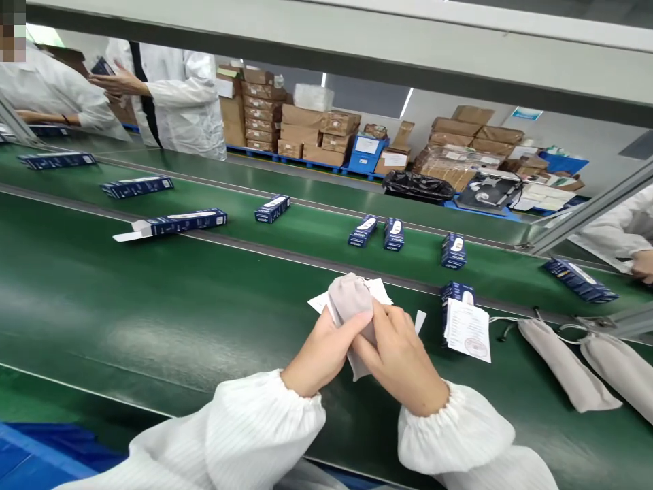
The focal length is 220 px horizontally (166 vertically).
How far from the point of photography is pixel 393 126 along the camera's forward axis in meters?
3.411

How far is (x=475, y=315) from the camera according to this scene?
1.255 ft

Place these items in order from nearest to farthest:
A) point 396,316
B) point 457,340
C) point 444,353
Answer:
point 396,316
point 457,340
point 444,353

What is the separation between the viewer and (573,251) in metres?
0.852

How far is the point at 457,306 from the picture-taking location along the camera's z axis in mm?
392

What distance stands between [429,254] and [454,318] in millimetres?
312

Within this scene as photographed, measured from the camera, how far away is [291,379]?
223 mm

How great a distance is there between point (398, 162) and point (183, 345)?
139.61 inches

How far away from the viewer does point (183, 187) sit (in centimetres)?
81.9

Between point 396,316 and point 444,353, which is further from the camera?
point 444,353

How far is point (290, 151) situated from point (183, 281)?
11.440 ft

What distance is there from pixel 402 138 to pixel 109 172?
377.4cm

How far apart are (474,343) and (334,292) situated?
27.3 cm

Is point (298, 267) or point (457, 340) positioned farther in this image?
point (298, 267)

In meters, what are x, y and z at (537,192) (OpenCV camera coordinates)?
(3.319, -1.104, 3.171)

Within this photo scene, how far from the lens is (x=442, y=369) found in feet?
1.219

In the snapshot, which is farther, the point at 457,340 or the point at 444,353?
the point at 444,353

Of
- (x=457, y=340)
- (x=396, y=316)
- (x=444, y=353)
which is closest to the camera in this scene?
(x=396, y=316)

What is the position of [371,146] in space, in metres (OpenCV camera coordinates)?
(0.641, -1.857, 3.012)

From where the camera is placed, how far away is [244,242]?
544 mm

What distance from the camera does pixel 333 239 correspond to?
62.8cm

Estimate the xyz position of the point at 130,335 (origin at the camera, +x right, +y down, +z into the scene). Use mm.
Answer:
(-293, 180, 339)

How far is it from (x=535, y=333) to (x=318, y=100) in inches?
142.24
